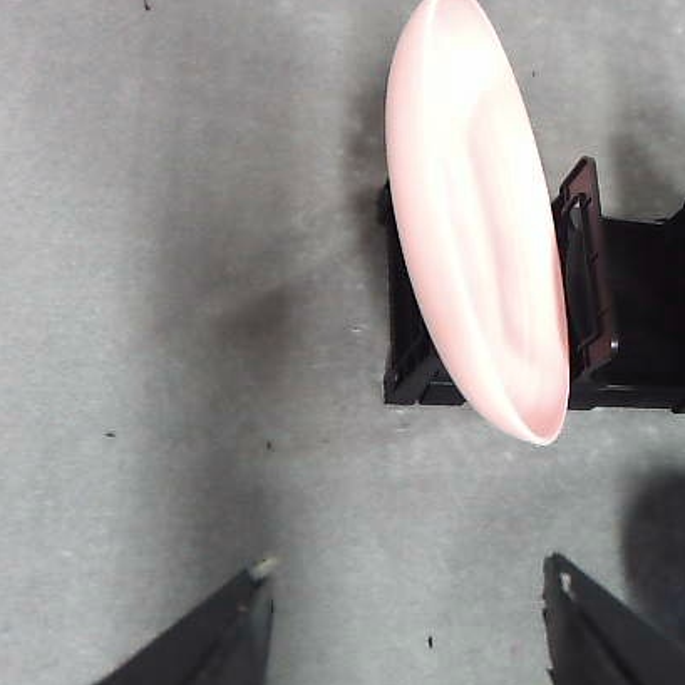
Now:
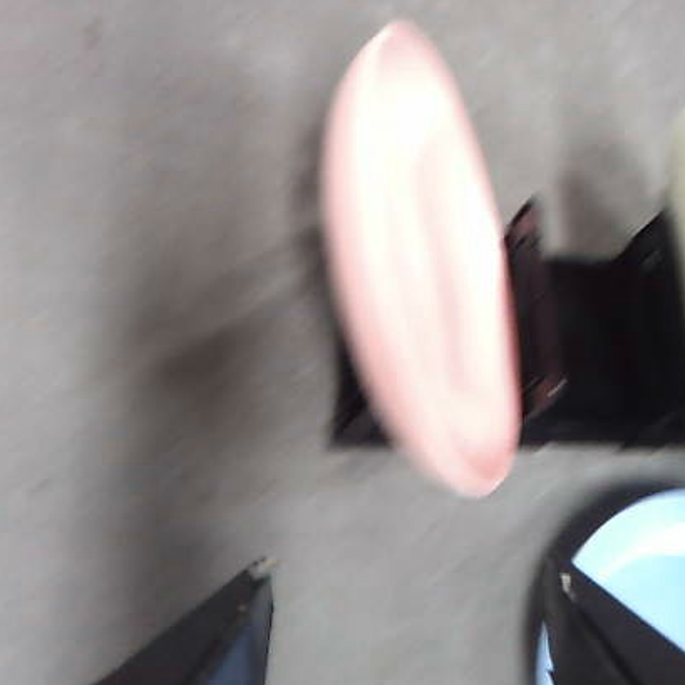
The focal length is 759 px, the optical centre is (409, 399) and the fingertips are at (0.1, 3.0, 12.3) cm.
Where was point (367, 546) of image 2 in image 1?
[424, 500]
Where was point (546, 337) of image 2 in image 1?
[601, 297]
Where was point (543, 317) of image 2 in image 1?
[597, 277]
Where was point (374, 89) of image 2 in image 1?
[431, 51]
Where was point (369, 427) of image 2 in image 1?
[424, 384]
